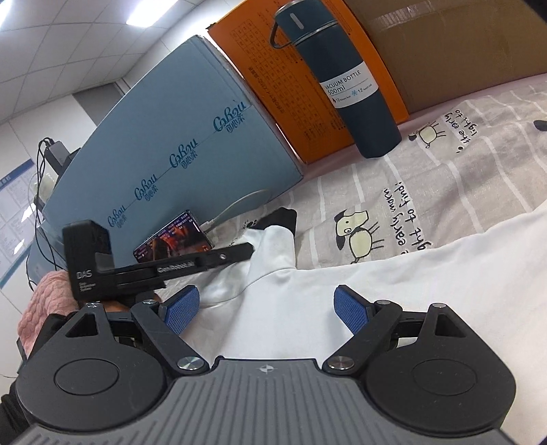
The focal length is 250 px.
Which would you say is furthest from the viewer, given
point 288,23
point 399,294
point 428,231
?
point 288,23

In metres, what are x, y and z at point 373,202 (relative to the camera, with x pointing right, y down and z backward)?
(0.091, -0.021, -0.204)

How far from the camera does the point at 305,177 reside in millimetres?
378

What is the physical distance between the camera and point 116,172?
352 millimetres

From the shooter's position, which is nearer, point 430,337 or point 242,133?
point 430,337

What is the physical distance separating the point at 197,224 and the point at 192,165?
8.8cm

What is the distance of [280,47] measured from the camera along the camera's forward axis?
0.882 feet

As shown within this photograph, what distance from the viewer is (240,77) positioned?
0.333m

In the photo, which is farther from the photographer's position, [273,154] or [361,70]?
[273,154]

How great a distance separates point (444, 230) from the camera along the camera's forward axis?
0.476 feet

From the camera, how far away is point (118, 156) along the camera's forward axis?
340mm

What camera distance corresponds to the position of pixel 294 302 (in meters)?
0.182

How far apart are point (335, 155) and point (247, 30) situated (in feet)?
0.778

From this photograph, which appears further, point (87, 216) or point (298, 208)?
point (87, 216)

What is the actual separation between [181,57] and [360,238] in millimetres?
318

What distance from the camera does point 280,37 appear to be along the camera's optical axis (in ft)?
0.930

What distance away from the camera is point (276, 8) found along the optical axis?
25.9 centimetres

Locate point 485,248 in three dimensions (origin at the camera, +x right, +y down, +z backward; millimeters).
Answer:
(132, 13, -111)

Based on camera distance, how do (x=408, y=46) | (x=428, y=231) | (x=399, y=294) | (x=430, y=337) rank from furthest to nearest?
1. (x=408, y=46)
2. (x=428, y=231)
3. (x=399, y=294)
4. (x=430, y=337)

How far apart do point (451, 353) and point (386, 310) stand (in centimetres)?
3.8

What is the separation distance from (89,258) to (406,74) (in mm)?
452

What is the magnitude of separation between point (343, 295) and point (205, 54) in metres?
0.333

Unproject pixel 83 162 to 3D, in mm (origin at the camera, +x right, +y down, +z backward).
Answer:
(-310, -109, -339)
